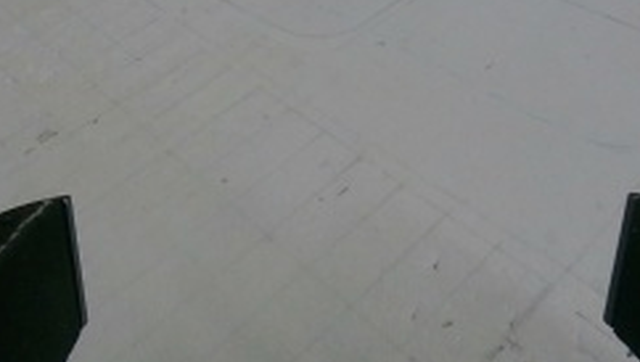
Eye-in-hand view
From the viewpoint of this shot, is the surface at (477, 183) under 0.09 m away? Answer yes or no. No
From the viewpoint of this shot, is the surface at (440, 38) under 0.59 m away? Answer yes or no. Yes
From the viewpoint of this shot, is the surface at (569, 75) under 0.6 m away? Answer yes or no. Yes
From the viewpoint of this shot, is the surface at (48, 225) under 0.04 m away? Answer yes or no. No
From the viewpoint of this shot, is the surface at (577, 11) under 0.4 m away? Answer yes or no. Yes
